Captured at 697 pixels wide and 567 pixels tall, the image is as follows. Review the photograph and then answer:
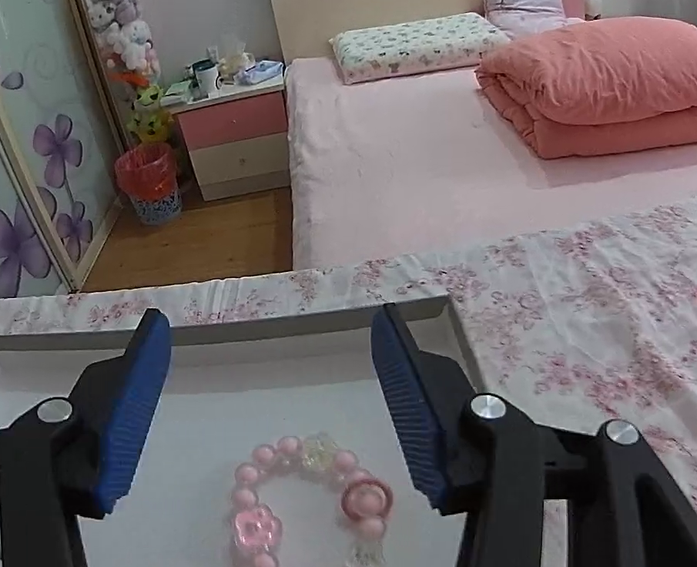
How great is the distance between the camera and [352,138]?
1244mm

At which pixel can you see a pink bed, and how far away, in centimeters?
[466,173], 103.5 centimeters

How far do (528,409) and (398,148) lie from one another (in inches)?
39.63

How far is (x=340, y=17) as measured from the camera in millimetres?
1794

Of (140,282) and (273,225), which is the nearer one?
(140,282)

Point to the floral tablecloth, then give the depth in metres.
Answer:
[658, 312], 0.270 metres

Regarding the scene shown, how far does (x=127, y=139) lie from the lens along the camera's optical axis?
6.867 feet

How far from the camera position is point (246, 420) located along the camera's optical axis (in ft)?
0.840

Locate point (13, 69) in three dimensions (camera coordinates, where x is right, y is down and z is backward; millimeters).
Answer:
(-1139, -699, -1206)

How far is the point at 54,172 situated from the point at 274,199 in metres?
0.890

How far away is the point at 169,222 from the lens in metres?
1.891

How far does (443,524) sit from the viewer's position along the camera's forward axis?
19.8cm

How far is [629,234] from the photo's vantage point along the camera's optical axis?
332mm

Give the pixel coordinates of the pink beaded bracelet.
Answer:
[310, 521]

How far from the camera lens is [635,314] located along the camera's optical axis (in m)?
0.270

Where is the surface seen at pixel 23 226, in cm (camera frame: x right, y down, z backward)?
(-106.7, -15.3, -130.1)

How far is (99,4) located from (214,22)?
0.528 metres

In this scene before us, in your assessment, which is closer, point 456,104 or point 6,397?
point 6,397

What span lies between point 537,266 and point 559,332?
2.57 inches

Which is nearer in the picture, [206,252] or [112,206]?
[206,252]
